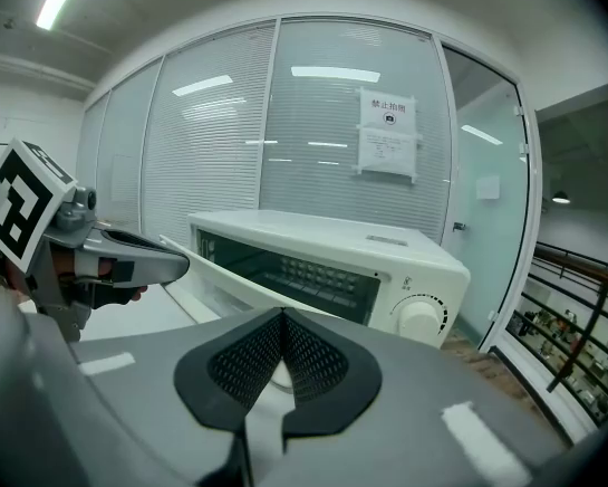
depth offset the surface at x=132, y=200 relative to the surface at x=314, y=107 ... 0.248 meters.
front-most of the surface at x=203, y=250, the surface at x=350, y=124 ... The surface at x=203, y=250.
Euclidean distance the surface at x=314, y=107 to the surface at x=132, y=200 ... 1.603 meters.
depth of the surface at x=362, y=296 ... 0.398 meters.
